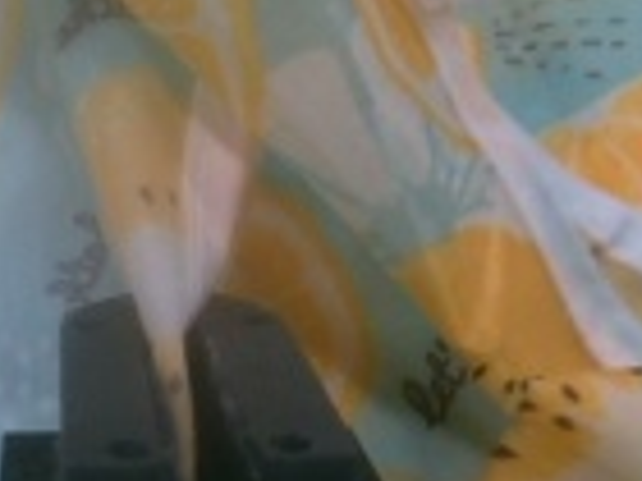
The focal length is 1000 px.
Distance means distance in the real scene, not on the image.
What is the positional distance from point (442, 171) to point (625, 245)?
0.76 inches

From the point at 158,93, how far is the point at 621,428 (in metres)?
0.059

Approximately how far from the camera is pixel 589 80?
0.126 m

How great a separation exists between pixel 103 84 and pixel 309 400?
5.1cm

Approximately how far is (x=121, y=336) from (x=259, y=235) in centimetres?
2.4

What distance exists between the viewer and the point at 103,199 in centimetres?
10.6

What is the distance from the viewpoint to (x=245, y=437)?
7.8 cm

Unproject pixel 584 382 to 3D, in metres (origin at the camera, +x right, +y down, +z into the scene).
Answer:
(0.023, 0.013, 0.100)

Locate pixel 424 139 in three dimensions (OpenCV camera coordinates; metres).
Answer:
(0.010, -0.010, 0.111)

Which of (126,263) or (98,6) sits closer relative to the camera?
(126,263)

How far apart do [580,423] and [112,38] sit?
66 millimetres

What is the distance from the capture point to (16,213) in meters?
0.108

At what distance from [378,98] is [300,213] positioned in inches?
0.60

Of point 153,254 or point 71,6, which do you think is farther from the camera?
point 71,6

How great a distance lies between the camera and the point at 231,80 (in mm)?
116

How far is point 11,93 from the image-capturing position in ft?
0.383

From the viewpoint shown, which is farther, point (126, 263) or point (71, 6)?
point (71, 6)

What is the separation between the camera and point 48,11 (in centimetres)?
12.2

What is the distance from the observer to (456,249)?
10.5 cm

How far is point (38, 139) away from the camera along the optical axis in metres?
0.112

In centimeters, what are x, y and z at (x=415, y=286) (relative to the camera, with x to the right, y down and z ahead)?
(0.9, 0.5, 10.3)
